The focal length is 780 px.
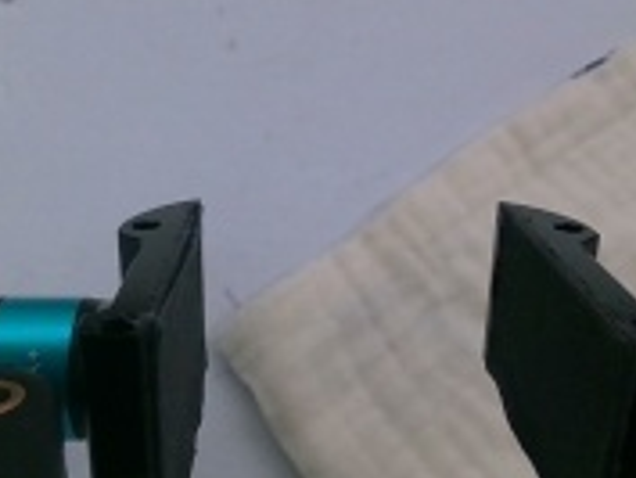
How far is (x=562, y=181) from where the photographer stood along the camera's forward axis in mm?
189

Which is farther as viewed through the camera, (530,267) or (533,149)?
(533,149)

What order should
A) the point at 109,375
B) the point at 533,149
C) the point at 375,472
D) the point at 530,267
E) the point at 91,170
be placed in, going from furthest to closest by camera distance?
the point at 533,149 → the point at 91,170 → the point at 375,472 → the point at 530,267 → the point at 109,375

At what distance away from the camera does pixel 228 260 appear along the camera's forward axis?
16.3 cm

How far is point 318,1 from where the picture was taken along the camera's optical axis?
20.9cm

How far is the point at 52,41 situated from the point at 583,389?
15.4 centimetres

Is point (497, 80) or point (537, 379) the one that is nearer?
point (537, 379)

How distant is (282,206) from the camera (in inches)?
6.77

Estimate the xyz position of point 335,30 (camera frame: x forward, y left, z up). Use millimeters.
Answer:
(205, -4, 55)

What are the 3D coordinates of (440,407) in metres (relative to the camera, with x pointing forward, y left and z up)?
(0.153, -0.023, -0.033)

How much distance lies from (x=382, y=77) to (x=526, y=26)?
48mm

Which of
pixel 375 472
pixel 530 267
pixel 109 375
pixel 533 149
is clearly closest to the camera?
pixel 109 375

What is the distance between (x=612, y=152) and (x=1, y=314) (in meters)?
0.160

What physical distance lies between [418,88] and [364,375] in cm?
8.0

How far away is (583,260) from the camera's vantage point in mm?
90

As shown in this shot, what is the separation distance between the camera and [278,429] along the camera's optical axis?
14.5 cm

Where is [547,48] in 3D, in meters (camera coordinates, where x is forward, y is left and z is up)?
(0.214, -0.062, 0.052)

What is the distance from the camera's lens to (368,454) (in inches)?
5.73

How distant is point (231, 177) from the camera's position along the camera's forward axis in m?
0.174

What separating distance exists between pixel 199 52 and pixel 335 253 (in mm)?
65

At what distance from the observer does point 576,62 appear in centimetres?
21.3

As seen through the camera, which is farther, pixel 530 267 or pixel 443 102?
pixel 443 102
